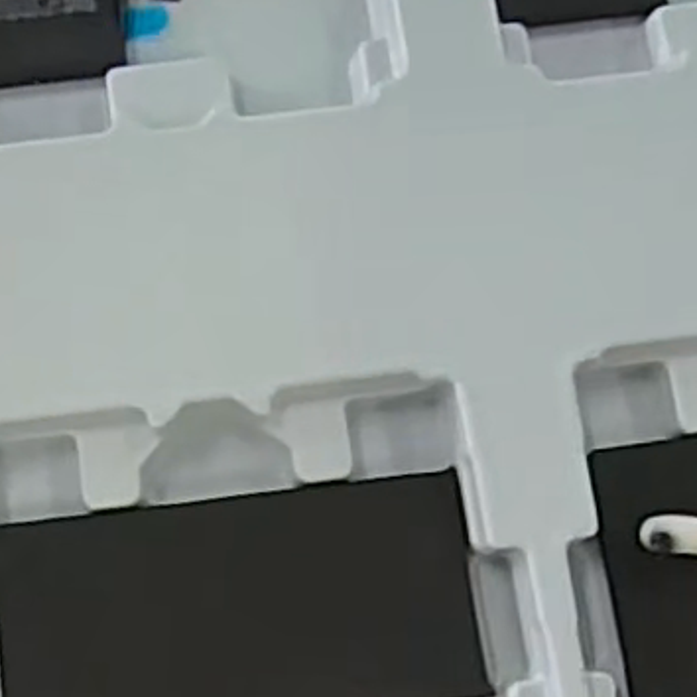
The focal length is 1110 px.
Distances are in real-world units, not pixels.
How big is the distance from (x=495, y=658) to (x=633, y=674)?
2.2 centimetres

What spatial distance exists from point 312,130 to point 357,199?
0.048 ft

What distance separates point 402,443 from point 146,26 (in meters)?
0.089

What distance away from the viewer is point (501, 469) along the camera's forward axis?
0.180 metres

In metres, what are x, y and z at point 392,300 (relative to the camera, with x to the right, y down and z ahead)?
(0.007, -0.008, 0.184)

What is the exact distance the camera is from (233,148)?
0.188 m

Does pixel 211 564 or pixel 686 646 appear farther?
pixel 211 564

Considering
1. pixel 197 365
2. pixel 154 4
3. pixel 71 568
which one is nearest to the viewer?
pixel 197 365

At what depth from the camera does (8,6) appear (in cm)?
19.6

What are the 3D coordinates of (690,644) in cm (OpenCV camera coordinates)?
(5.5, 4.8, 18.6)

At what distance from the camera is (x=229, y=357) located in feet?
0.589

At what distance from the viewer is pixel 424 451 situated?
0.191 metres

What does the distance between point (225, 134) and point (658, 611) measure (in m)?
0.106

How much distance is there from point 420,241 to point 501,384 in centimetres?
2.7

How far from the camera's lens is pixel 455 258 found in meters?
0.186

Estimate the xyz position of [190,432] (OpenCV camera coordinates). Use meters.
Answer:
(-0.027, 0.014, 0.189)

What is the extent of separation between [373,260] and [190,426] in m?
0.042

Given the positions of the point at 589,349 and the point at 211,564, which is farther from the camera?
the point at 211,564

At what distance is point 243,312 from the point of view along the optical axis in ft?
0.595

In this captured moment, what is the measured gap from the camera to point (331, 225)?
185 mm

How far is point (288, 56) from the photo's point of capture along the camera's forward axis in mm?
205

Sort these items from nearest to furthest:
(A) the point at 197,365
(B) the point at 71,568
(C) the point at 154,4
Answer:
1. (A) the point at 197,365
2. (C) the point at 154,4
3. (B) the point at 71,568
